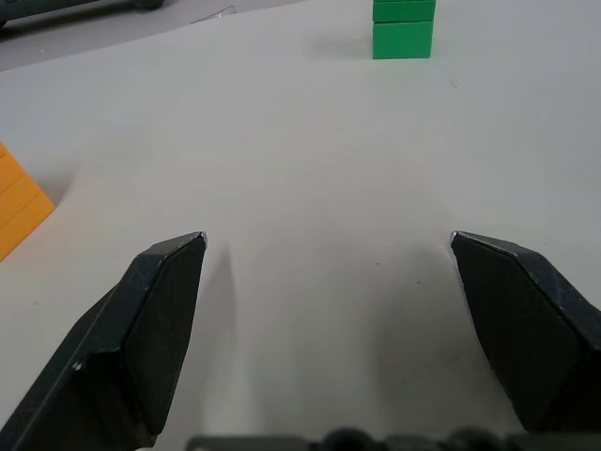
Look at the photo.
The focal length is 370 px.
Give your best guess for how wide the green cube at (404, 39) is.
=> around 17 millimeters
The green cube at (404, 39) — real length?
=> around 31 millimeters
